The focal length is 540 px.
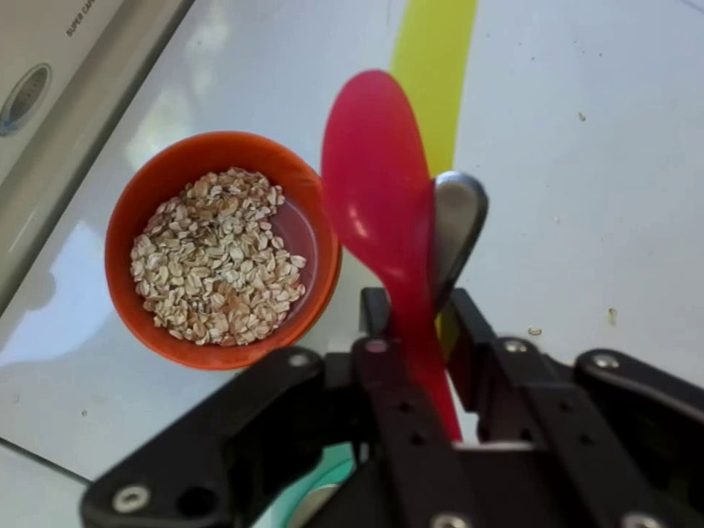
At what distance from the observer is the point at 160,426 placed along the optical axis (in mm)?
317

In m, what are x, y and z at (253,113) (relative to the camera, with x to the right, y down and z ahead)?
(-0.067, -0.102, 0.360)

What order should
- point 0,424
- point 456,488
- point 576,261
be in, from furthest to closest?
point 576,261
point 0,424
point 456,488

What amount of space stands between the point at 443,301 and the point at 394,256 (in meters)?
0.021

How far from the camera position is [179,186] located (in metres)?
0.295

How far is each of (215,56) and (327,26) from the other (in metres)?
0.082

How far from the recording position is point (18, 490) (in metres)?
0.299

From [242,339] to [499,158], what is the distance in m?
0.221

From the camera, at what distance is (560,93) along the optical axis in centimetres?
41.0

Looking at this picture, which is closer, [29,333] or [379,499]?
[379,499]

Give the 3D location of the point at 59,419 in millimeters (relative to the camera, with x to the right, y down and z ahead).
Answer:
(-174, 93, 308)

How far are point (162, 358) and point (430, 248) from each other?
0.741ft

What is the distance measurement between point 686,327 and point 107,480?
0.415 m

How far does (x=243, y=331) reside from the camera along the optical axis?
0.297 m

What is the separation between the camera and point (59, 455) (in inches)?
11.99

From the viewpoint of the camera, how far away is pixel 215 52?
14.32 inches

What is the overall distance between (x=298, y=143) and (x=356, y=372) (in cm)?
26.8

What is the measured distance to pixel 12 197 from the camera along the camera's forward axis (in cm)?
32.1

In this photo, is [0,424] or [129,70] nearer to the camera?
[0,424]

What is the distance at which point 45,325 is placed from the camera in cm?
31.5

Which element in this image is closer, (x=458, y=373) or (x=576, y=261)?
(x=458, y=373)

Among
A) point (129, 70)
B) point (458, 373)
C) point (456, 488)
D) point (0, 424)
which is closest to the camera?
point (456, 488)

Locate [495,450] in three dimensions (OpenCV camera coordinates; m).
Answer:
(0.025, 0.033, 0.097)
